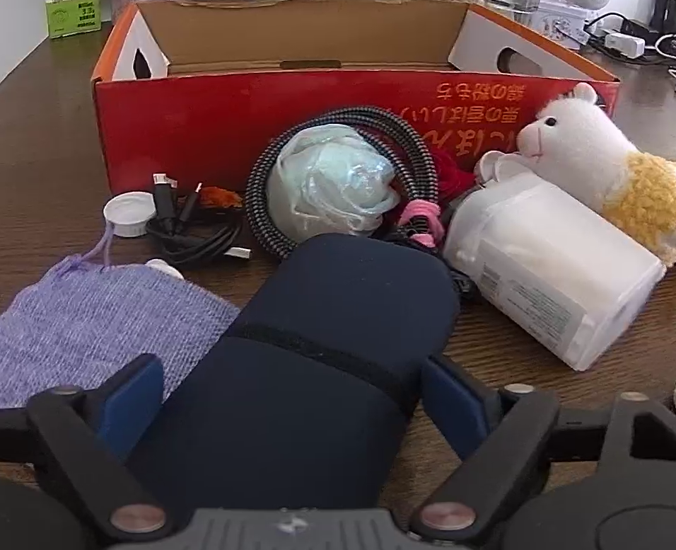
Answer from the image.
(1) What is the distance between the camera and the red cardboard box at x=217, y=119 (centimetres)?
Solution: Looks like 24.9 cm.
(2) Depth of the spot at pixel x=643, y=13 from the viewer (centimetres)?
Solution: 80.3 cm, roughly.
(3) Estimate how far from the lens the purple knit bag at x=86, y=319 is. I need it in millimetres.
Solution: Somewhere near 187 mm.
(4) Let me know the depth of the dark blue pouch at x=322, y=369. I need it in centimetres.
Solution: Maybe 15.6 cm.
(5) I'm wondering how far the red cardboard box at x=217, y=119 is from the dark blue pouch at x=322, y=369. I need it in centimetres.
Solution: 15.1 cm or so.
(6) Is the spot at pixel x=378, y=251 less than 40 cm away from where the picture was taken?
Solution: Yes
